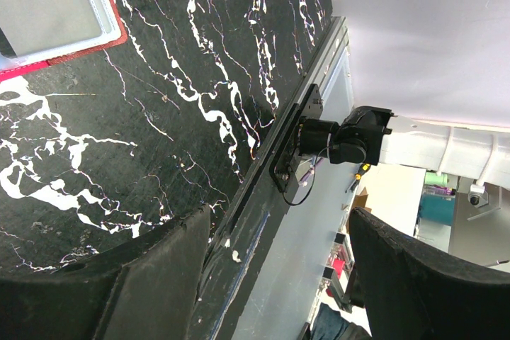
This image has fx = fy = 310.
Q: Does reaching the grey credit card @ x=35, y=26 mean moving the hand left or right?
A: Left
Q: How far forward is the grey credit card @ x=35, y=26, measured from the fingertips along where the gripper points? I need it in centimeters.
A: 8.1 cm
